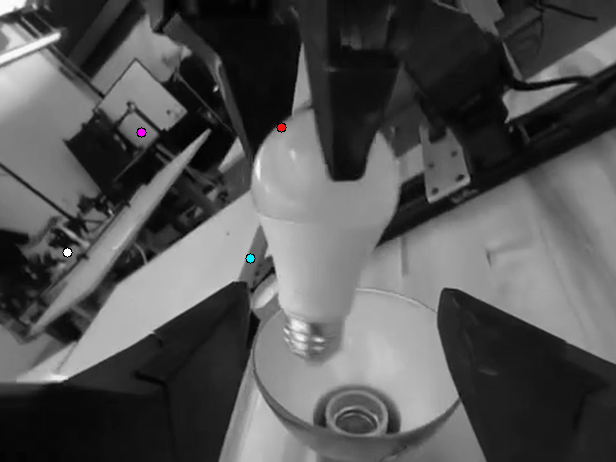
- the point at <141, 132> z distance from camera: 454.7 centimetres
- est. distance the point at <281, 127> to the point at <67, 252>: 449.5 centimetres
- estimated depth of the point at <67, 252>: 400.7 centimetres
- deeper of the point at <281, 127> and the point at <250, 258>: the point at <250, 258>
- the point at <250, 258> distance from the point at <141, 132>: 430.1 centimetres
